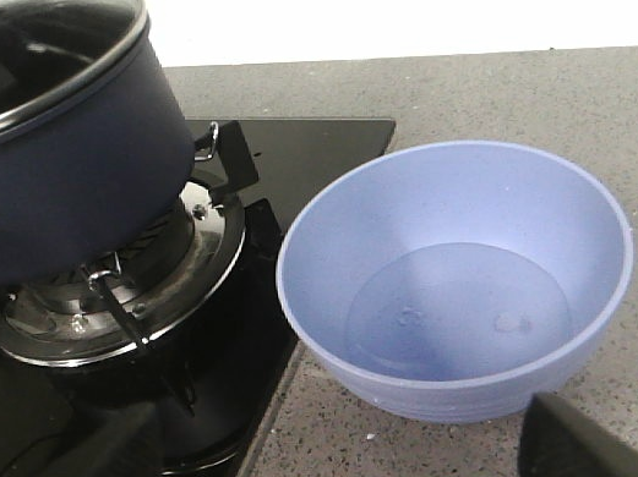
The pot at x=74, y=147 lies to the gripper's left.
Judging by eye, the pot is twenty-seven centimetres from the camera.
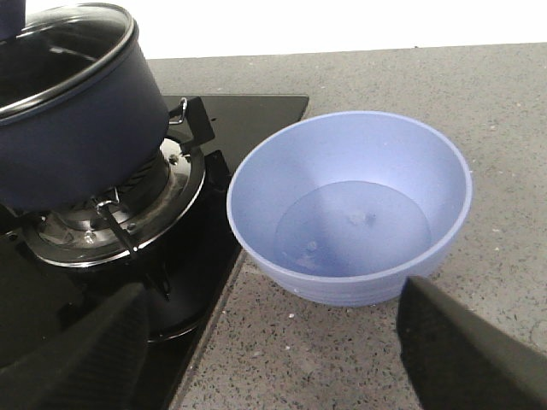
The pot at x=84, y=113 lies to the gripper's left.
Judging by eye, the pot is twenty-eight centimetres from the camera.
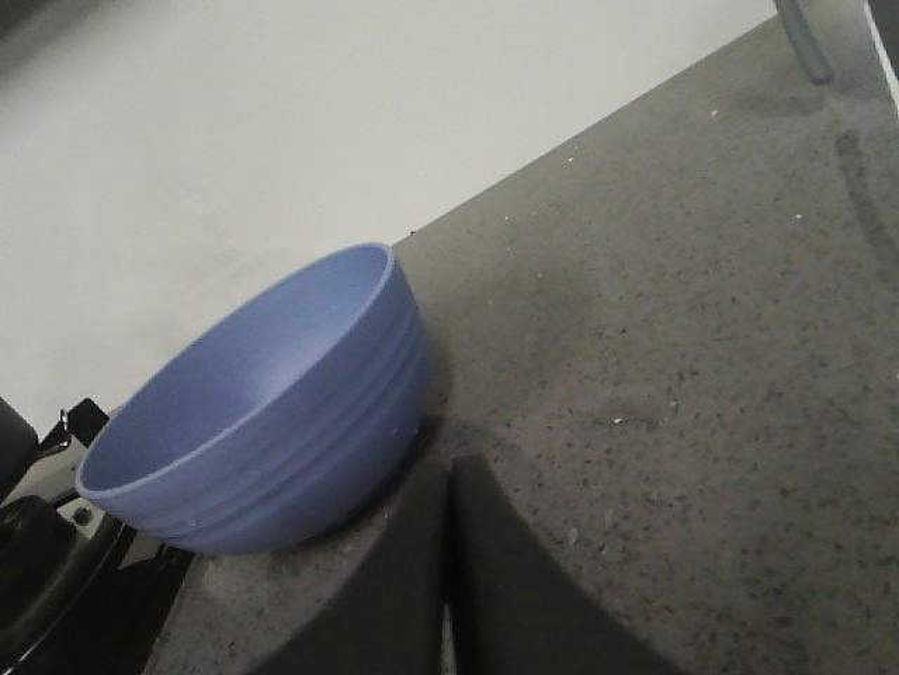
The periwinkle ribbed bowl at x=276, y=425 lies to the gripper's left.
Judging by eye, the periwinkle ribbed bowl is twenty-one centimetres from the camera.
